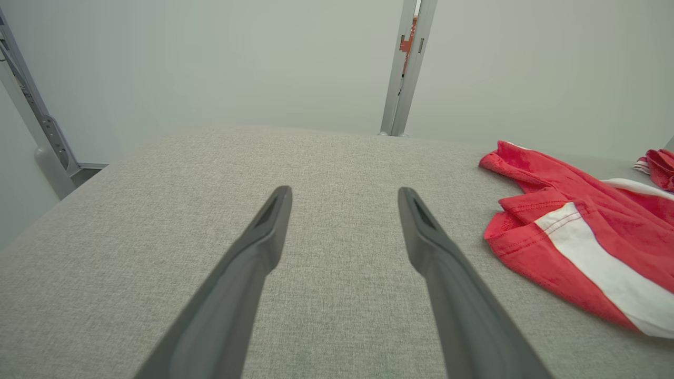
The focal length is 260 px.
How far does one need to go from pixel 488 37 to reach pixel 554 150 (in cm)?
45.5

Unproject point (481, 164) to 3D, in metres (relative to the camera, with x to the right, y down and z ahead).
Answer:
(0.202, -0.024, 0.355)

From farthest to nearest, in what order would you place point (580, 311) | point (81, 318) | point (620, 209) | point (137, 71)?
point (137, 71) → point (620, 209) → point (580, 311) → point (81, 318)

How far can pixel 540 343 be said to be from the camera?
17.5 cm

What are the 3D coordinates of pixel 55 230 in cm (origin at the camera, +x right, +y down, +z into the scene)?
(-26.5, 4.6, 22.9)

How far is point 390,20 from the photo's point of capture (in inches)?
24.10

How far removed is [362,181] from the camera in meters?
0.308

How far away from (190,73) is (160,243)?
1.992 feet

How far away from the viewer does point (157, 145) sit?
37.2cm

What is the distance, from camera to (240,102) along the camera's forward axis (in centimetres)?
71.3

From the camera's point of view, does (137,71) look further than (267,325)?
Yes

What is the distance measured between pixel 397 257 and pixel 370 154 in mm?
181

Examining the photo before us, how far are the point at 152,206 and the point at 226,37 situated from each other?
536 millimetres

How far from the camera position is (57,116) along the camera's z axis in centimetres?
70.7

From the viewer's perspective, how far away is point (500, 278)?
0.697 ft

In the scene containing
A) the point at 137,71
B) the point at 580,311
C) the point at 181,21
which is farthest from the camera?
the point at 137,71

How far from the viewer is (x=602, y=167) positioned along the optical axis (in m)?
0.427

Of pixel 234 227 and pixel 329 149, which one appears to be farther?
pixel 329 149

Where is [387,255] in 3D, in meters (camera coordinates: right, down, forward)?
(0.045, 0.065, 0.224)

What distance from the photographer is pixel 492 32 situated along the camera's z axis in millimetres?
624

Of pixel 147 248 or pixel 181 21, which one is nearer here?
pixel 147 248

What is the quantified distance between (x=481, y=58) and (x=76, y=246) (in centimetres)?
84.0

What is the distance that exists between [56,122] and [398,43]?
100.5cm
